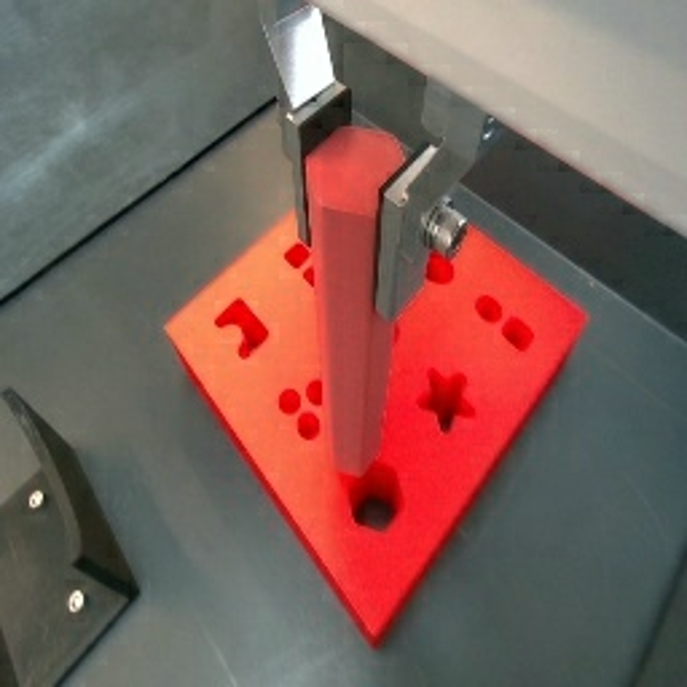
Q: What's the depth to the surface at (95,280) (inches)?
A: 16.7 inches
Q: Need depth of the surface at (189,551) from the camera. Give it in inches.
A: 11.7 inches
Q: Which is closer to the camera if you compare the surface at (240,38) and the surface at (299,92)?
A: the surface at (299,92)
Q: In three-dimensional space, how far apart are the surface at (148,583) and the surface at (95,280) (inches)?
A: 9.7 inches
